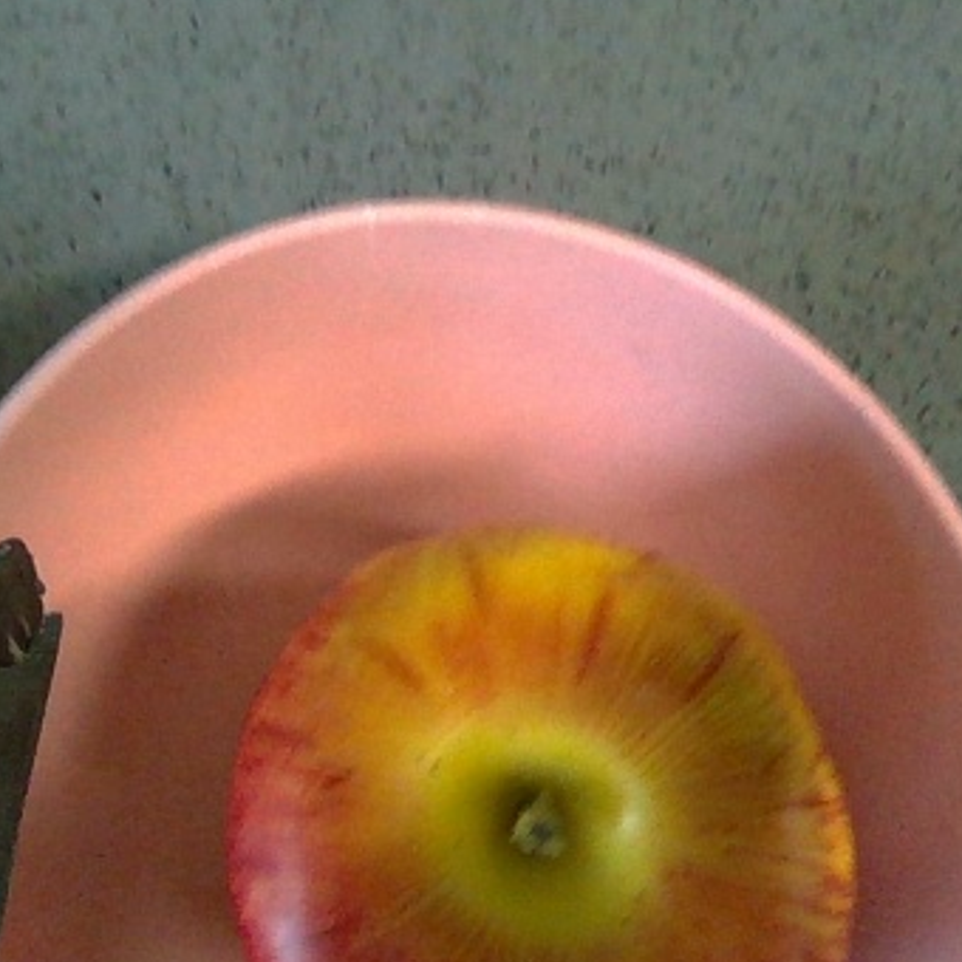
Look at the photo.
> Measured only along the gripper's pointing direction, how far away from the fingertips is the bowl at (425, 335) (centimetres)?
~6.2 cm
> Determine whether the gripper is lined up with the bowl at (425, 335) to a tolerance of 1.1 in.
Yep
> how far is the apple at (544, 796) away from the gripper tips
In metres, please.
~0.029 m
